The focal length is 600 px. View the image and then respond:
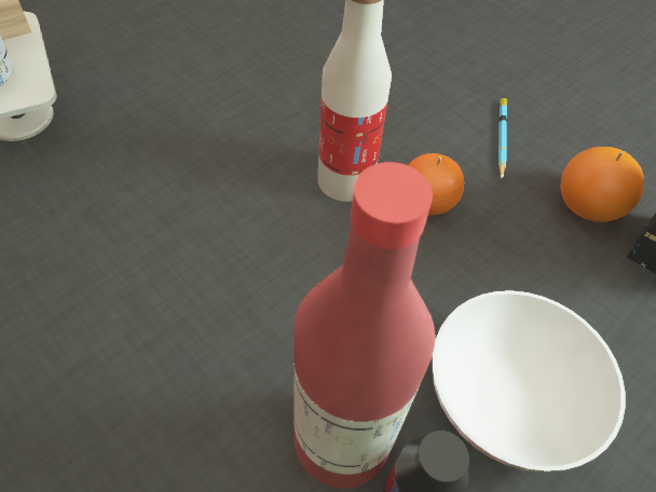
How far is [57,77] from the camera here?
703 millimetres

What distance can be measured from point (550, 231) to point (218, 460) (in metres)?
0.383

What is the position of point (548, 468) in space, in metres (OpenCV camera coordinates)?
(0.153, 0.154, 0.419)

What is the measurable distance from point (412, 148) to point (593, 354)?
0.946 ft

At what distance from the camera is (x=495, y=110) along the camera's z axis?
2.303 ft

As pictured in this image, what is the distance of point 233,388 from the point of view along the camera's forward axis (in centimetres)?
49.3

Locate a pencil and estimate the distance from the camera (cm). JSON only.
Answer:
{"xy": [503, 136], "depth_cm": 66.6}

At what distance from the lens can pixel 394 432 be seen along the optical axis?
37.5cm

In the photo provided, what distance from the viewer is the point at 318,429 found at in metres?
0.363

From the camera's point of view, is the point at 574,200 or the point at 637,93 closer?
the point at 574,200

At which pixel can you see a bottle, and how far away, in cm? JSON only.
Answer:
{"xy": [354, 94], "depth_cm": 49.9}

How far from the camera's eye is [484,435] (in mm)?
473

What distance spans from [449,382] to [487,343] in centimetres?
5.4

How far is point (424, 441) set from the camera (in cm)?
36.3

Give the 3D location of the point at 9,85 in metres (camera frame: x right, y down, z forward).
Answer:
(-0.313, -0.157, 0.579)

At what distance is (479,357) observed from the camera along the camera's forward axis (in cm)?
51.4

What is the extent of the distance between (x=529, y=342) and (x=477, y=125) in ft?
0.911

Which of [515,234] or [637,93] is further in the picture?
[637,93]
